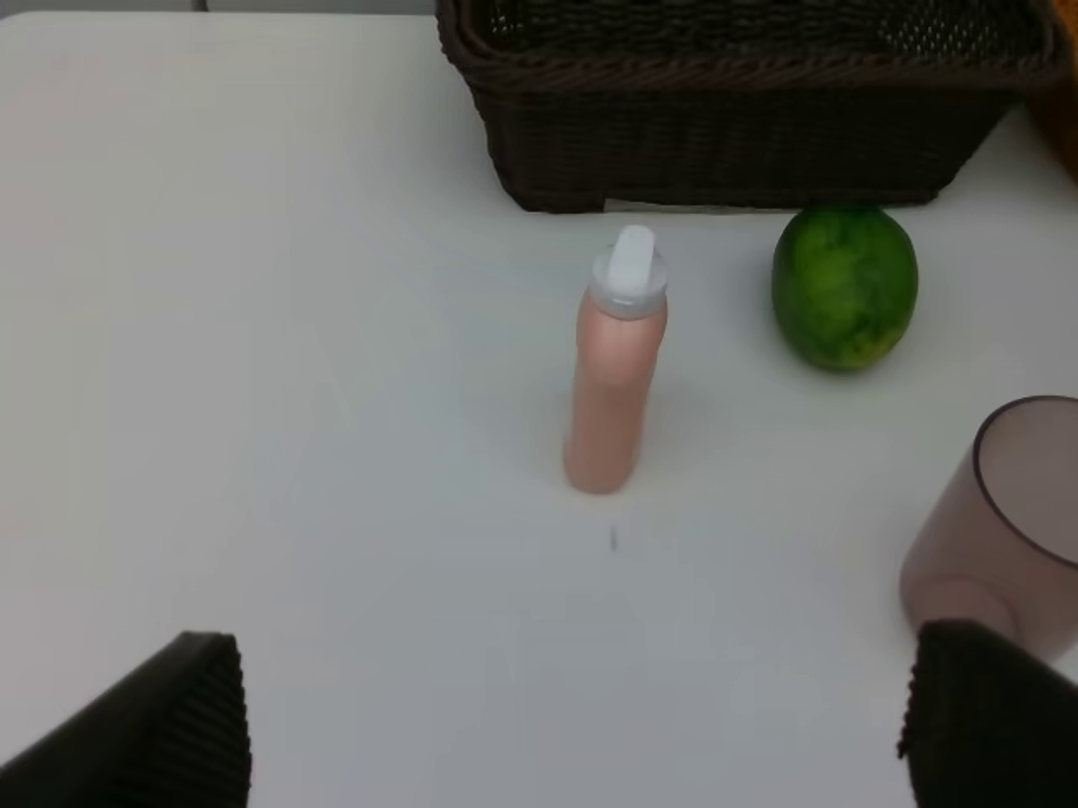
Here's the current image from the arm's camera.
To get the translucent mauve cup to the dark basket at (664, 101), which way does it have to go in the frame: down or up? Up.
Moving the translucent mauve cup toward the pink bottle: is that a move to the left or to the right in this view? Left.
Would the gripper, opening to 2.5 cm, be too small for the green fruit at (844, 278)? Yes.
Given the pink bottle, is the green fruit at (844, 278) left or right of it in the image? Right.
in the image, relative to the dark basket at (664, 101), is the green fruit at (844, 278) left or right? Right.
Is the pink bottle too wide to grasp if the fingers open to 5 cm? No.
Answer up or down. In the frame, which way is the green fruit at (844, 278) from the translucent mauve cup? Up.
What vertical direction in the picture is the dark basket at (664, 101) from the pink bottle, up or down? Up.
